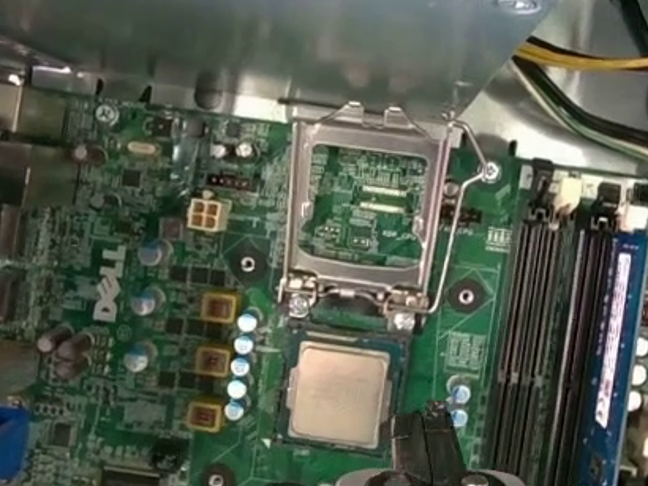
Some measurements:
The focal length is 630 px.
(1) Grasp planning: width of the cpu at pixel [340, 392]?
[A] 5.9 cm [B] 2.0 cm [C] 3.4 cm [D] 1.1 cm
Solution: [C]
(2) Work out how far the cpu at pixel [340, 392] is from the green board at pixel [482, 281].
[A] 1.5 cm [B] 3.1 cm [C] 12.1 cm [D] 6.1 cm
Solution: [D]
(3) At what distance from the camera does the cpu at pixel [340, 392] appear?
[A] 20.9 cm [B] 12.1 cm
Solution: [A]
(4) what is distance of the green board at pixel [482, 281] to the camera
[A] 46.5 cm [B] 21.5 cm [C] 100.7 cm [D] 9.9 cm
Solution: [B]
